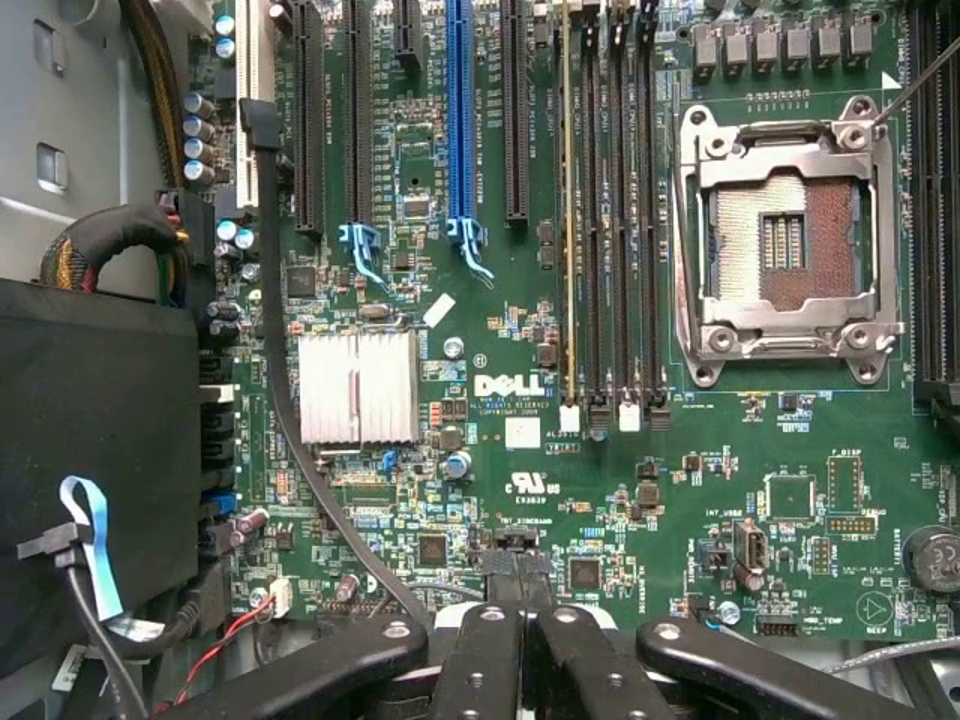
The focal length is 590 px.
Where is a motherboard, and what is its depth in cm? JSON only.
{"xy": [615, 300], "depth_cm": 21.6}
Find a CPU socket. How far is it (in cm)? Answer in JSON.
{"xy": [785, 240], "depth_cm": 21.0}
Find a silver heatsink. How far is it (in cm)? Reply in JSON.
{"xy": [357, 378], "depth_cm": 22.4}
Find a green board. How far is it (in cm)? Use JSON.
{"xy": [837, 473], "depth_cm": 20.9}
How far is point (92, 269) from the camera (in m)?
0.173
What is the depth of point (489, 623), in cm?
10.8
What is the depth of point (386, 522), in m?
0.229
